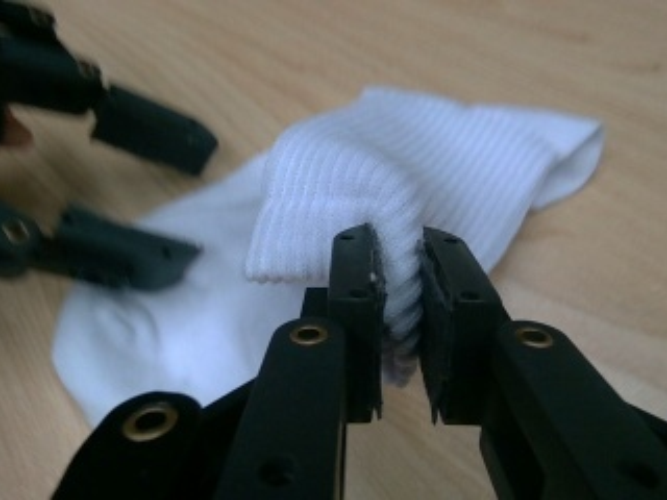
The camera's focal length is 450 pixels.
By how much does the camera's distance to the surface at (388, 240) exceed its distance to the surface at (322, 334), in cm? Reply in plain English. Roughly 3.0 cm.
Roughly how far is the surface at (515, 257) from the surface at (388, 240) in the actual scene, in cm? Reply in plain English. Just about 6.5 cm.
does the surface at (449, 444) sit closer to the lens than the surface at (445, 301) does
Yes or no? no
